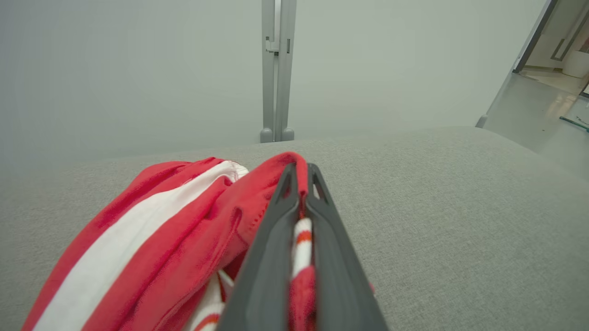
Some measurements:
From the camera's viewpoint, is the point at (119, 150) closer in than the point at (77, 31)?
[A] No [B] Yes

A

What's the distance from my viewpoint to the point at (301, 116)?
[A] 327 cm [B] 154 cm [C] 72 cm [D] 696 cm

C

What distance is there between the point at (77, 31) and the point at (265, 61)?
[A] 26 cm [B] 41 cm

B

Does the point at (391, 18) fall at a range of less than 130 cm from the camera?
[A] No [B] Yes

B

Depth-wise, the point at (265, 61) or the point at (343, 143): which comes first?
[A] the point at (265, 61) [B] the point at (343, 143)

B

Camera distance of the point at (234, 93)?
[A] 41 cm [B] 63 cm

B

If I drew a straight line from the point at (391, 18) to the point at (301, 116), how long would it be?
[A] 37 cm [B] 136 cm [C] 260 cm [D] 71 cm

A

